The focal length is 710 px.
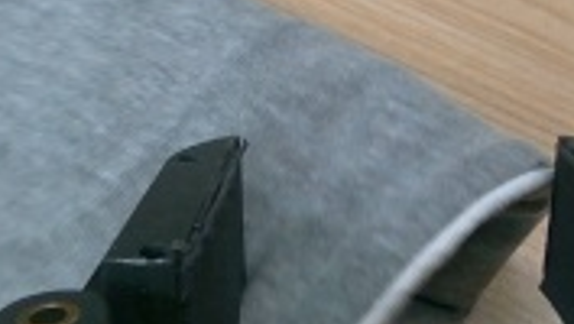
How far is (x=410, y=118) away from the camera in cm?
12.3

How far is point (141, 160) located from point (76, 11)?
0.167ft

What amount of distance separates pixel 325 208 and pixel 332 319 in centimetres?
1.9

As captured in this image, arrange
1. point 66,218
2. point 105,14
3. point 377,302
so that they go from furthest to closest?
point 105,14 > point 66,218 > point 377,302

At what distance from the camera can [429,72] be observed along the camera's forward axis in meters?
0.158

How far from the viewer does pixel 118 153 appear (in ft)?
0.440

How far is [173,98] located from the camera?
0.140 m

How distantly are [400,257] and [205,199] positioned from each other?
3.2 centimetres

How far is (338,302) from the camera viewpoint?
3.90 inches

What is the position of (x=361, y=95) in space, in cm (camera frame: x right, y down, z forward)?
(1.4, -1.2, 12.8)

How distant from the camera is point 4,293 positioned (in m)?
0.120

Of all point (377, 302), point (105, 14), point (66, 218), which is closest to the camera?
point (377, 302)

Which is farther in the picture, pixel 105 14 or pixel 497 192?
pixel 105 14

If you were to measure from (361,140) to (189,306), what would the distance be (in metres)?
0.055

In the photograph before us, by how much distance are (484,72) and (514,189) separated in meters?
0.060

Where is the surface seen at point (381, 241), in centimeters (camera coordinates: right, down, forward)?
(1.4, 1.2, 10.3)

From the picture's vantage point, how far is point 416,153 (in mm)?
116

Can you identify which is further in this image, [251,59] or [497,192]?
[251,59]

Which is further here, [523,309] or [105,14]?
[105,14]

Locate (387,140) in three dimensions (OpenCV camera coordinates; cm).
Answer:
(1.7, -0.4, 11.9)

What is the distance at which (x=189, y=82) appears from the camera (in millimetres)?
142

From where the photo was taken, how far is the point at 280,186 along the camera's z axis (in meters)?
0.117

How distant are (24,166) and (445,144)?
0.079 metres
